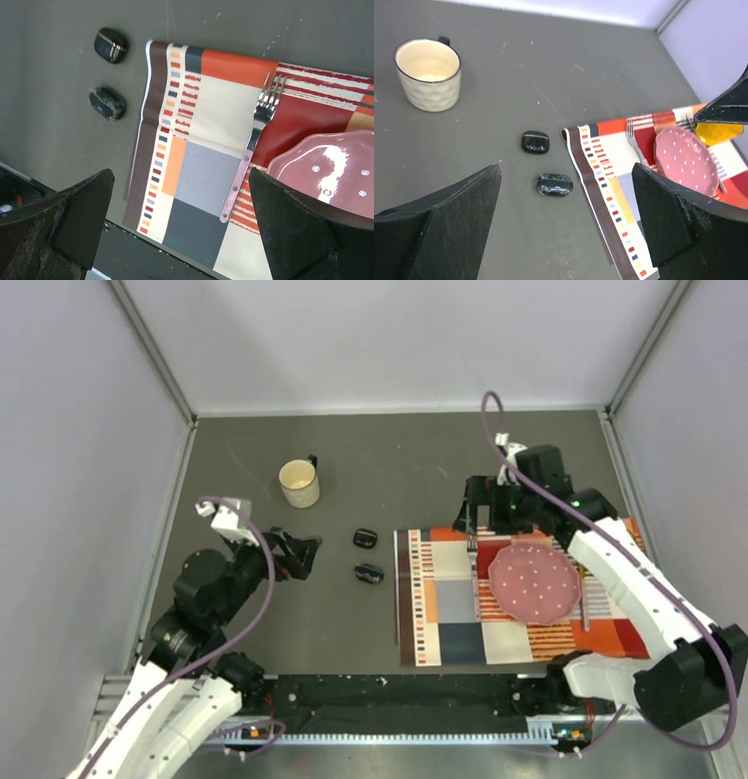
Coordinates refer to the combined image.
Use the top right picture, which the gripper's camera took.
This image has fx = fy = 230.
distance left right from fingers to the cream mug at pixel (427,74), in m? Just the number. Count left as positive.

0.237

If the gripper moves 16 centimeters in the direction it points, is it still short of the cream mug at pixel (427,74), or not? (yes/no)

yes

